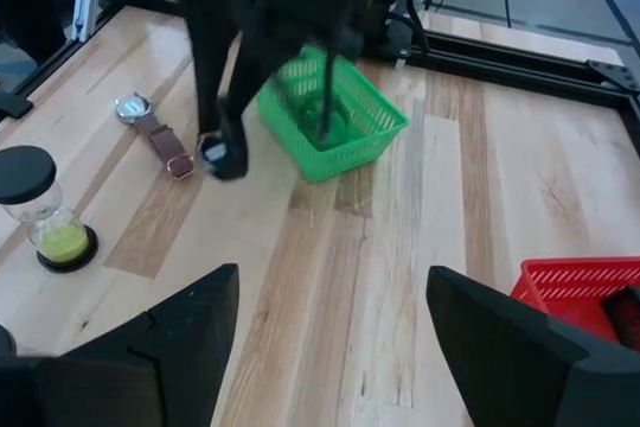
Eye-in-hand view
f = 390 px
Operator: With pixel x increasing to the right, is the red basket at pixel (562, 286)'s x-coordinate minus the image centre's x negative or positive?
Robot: Positive
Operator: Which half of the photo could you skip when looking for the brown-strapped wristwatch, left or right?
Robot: Right
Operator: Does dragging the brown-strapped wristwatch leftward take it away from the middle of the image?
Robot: Yes
